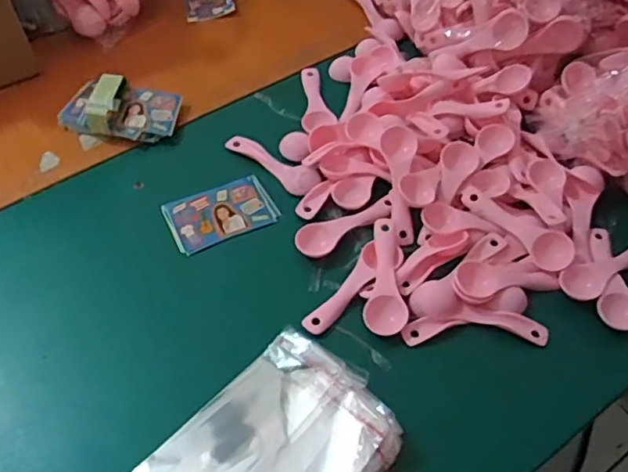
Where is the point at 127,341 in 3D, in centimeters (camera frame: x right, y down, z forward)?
(-15.7, 9.0, 49.8)

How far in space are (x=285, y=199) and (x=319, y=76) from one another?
0.18 m

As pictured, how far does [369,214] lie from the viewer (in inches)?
21.78

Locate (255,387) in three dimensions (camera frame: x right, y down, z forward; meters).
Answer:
(-0.046, 0.119, 0.459)

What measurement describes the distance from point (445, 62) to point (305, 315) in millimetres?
323

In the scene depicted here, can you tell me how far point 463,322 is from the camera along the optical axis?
1.589 ft

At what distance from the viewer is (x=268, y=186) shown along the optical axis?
1.950 ft

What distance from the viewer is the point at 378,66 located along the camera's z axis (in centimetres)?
68.1

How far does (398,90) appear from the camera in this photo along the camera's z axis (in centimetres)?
67.0

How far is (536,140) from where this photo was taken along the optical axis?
594 mm

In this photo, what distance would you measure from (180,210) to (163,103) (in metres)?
0.14

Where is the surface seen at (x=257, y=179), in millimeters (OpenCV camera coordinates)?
(-56, -54, 603)

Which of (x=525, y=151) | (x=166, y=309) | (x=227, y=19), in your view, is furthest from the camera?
(x=227, y=19)

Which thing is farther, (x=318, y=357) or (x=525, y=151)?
(x=525, y=151)

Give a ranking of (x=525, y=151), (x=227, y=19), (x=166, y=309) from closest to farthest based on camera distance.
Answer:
(x=166, y=309)
(x=525, y=151)
(x=227, y=19)

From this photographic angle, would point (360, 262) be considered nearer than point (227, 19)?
Yes

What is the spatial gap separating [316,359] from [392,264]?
0.379ft

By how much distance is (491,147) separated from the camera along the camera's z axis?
0.59m

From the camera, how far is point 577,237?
53.9cm

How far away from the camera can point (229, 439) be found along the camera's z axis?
1.412 feet

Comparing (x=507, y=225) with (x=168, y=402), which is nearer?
(x=168, y=402)

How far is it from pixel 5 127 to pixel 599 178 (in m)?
0.59

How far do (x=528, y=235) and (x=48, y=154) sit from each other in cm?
47.1
